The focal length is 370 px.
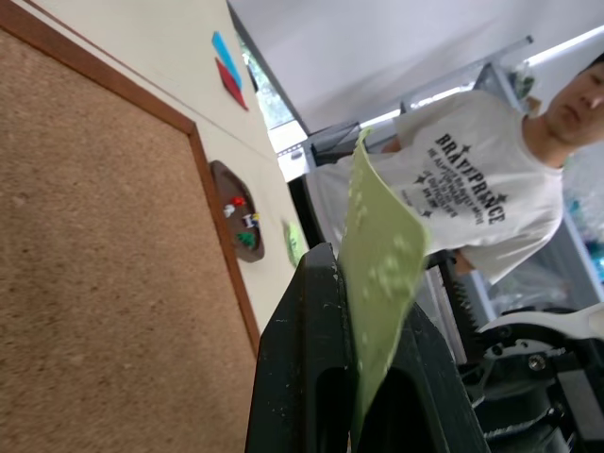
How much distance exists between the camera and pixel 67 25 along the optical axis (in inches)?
8.19

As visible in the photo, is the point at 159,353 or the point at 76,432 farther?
the point at 159,353

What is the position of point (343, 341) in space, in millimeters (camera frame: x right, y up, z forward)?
(7, -19, 63)

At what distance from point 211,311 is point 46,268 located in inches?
4.63

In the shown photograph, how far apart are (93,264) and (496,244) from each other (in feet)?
3.480

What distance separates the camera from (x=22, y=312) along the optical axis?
0.406 ft

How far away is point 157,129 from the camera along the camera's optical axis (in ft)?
0.848

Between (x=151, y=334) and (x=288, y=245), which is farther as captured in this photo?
(x=288, y=245)

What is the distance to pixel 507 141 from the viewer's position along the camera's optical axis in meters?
0.929

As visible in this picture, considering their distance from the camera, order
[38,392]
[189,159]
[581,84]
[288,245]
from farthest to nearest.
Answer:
[581,84] > [288,245] > [189,159] > [38,392]

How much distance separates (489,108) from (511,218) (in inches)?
11.67

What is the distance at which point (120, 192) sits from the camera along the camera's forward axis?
194 mm

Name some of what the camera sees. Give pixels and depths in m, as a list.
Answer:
- tray (228, 179): 0.367 m

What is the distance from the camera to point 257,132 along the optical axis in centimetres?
57.8

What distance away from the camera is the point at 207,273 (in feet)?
0.835

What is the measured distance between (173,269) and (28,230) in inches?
3.45

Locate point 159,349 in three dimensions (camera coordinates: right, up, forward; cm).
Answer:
(-6.9, -6.0, 18.1)

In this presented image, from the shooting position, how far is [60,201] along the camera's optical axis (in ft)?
0.505
